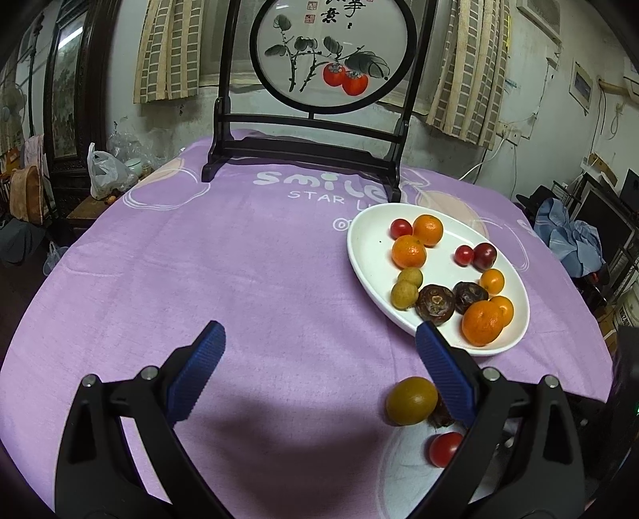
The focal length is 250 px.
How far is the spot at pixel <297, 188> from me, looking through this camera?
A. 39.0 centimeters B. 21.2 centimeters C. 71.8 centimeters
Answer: A.
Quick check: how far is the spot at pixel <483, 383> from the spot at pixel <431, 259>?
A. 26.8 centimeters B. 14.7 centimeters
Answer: A.
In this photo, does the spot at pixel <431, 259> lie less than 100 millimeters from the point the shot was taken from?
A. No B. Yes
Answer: A.
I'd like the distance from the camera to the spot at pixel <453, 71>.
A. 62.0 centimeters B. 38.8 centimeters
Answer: A.
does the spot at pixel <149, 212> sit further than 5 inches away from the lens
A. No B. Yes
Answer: B.
